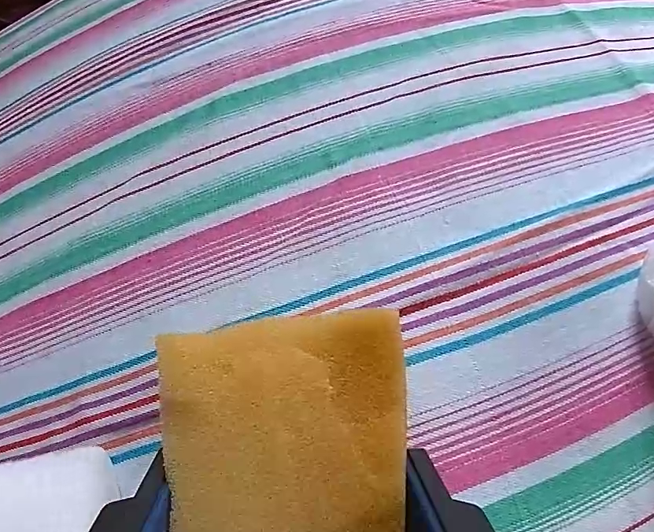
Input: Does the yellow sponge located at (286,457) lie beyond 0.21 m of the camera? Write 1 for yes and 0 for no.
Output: 0
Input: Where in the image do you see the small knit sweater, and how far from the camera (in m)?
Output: Not visible.
